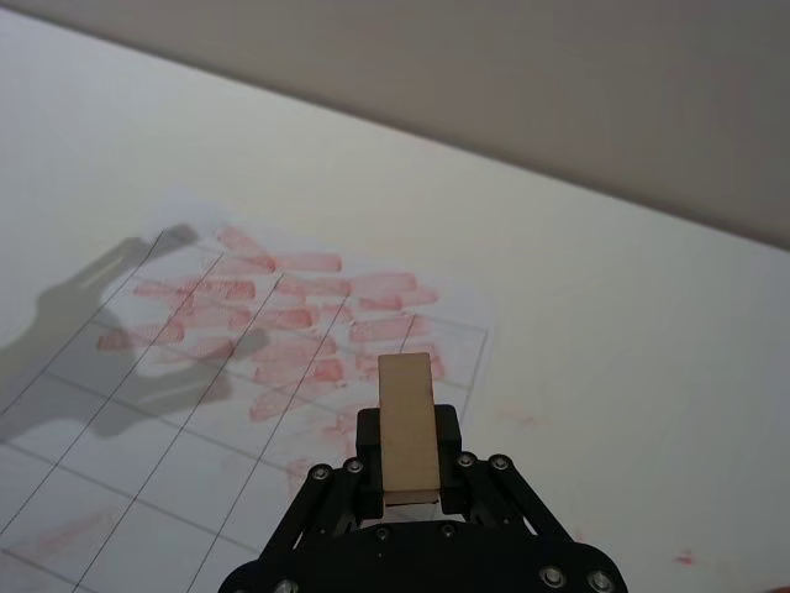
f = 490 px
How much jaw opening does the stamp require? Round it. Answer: 2 centimeters.
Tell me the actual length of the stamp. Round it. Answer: 5 centimeters.
